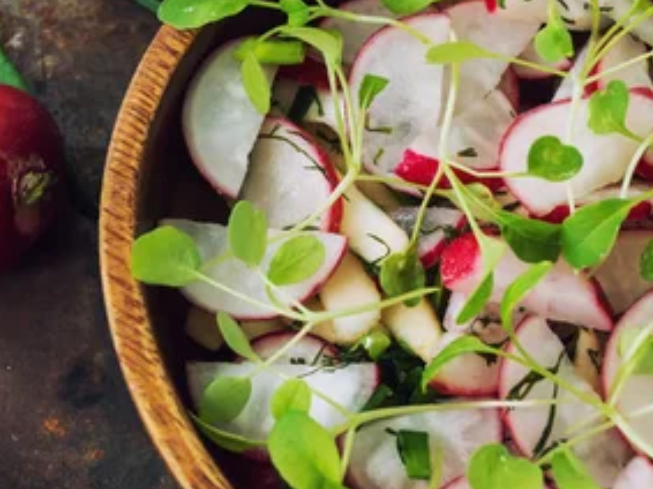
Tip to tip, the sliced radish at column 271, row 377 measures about 36 mm.
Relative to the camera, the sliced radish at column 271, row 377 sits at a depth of 356 mm.
